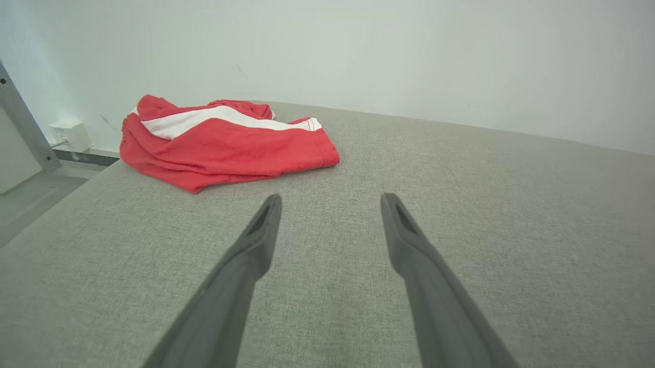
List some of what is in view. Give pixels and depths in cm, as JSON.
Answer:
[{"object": "garment", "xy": [225, 142], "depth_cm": 26.6}]

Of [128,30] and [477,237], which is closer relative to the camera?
[477,237]

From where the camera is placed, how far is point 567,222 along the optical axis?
0.782ft

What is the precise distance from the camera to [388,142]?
0.340 meters

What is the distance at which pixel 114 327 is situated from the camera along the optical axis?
6.17 inches

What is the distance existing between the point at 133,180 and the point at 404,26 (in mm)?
576

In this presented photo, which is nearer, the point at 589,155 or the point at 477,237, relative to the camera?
the point at 477,237

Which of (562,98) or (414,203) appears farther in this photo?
(562,98)

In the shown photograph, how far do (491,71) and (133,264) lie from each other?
2.371 feet

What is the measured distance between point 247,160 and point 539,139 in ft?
1.578

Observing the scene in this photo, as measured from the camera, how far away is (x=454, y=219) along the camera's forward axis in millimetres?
231

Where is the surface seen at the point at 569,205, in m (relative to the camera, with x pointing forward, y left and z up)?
(0.257, -0.262, -0.012)

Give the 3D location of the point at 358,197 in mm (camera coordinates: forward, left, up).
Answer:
(247, -30, -3)

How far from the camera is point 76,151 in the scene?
0.756 meters

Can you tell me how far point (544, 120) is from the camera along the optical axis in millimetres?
594

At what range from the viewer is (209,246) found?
202mm

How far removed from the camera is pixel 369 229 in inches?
8.60

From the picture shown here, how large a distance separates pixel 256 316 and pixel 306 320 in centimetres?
3.4
